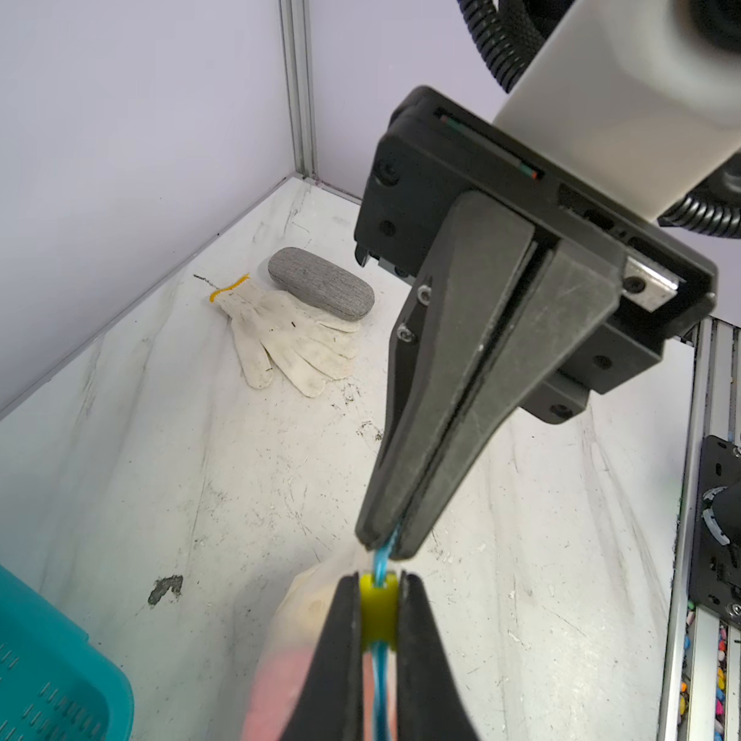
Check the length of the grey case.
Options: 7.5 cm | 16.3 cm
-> 16.3 cm
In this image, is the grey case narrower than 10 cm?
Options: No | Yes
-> Yes
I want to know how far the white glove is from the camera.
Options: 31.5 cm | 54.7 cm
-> 54.7 cm
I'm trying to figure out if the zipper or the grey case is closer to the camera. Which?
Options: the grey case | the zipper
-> the zipper
